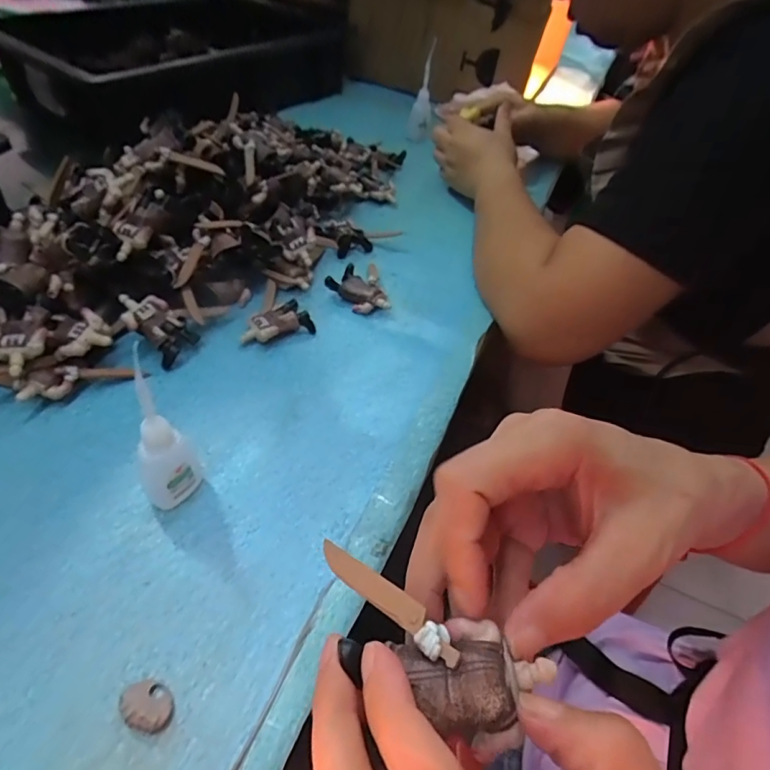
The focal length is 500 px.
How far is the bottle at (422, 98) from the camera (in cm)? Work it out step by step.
Opposite edges: (436, 38), (411, 140)
True size: about 15.2 cm
Size in the image = sqrt((436 - 411)^2 + (140 - 38)^2) = 105 px
Depth = focal length * true size / size in the image = 500 * 15.2 / 105 = 72.4 cm
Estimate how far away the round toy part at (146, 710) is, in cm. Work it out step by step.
Opposite edges: (118, 706), (174, 706)
True size: about 2.6 cm
Size in the image = 174 - 118 = 56 px
Depth = focal length * true size / size in the image = 500 * 2.6 / 56 = 23.2 cm
